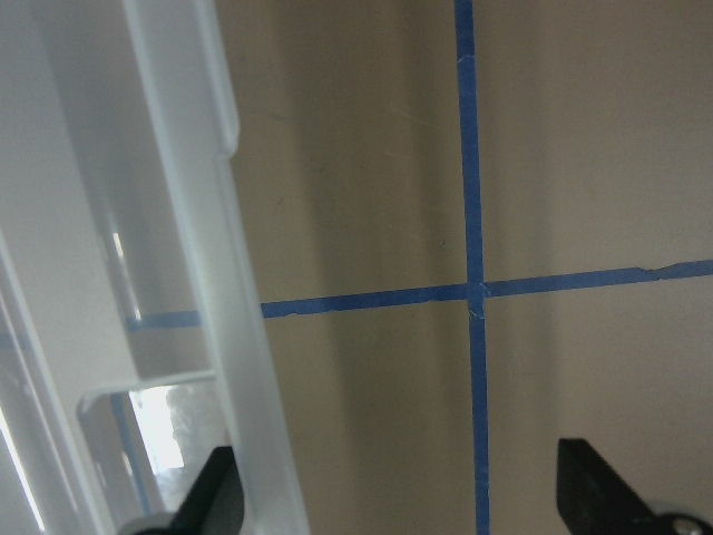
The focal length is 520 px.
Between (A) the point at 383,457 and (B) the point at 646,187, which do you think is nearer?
(B) the point at 646,187

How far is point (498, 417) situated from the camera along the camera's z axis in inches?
13.70

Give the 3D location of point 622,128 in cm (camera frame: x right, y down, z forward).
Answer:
(15.3, -8.1, 30.1)

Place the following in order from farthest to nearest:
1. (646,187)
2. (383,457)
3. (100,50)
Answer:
(383,457) → (646,187) → (100,50)

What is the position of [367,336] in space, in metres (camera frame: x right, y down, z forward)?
(0.005, 0.044, 0.331)

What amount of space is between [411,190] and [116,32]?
0.184 metres

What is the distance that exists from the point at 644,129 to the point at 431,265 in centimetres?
14.6

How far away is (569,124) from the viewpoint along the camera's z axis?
29.9cm

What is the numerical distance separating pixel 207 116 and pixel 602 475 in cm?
26.1

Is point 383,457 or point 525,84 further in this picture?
point 383,457

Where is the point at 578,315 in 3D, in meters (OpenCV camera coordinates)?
(0.140, 0.031, 0.330)

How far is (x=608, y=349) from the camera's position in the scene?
0.337 meters

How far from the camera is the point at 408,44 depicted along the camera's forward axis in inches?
11.28

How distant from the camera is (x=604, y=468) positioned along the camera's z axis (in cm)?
12.5

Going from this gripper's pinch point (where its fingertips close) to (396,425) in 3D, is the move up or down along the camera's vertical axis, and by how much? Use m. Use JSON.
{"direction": "down", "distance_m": 0.048}

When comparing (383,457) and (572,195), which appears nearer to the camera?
(572,195)

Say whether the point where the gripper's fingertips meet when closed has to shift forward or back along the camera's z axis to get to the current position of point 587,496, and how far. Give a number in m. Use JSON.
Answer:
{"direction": "back", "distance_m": 0.034}

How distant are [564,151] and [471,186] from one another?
2.25 inches

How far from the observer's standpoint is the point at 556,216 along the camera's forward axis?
313 millimetres

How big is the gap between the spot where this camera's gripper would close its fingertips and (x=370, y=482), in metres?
0.218

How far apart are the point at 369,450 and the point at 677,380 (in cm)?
21.2

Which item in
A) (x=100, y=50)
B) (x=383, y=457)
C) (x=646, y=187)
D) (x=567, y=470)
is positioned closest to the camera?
(x=567, y=470)

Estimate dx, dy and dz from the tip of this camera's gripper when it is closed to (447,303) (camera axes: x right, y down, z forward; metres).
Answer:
(0.044, -0.035, 0.166)

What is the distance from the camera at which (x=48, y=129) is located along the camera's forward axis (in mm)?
293

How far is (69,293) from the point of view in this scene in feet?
1.043

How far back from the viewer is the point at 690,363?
341 mm

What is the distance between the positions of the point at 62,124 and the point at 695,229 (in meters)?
0.380
